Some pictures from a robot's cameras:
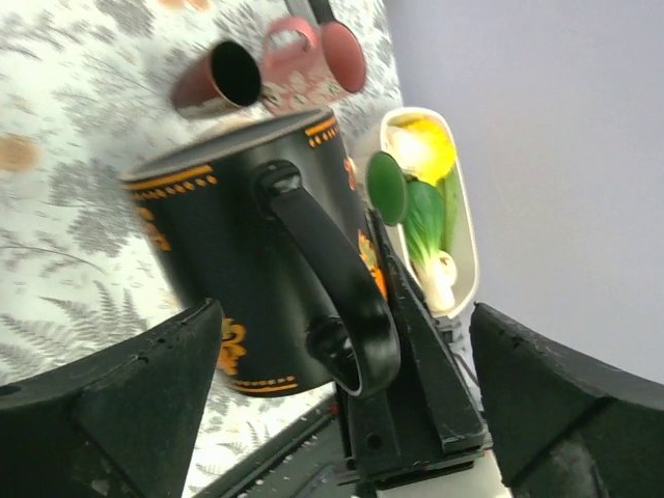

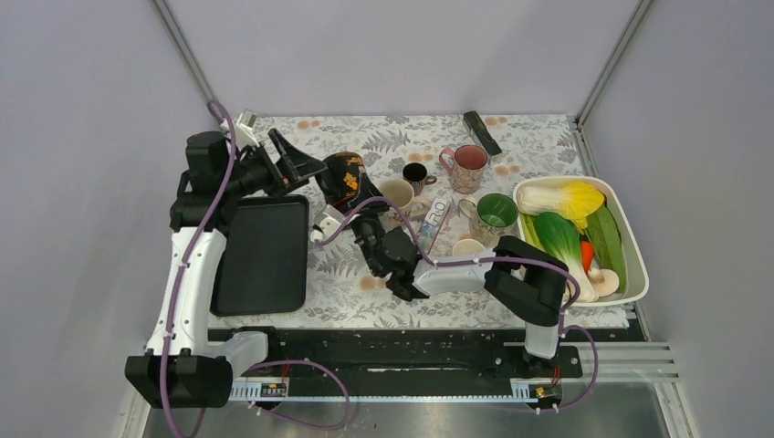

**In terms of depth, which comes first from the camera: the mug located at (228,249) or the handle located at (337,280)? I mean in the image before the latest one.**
handle

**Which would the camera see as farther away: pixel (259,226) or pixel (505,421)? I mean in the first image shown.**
pixel (259,226)

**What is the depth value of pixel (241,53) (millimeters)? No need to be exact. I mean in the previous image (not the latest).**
453

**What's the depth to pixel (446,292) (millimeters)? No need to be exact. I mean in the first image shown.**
774

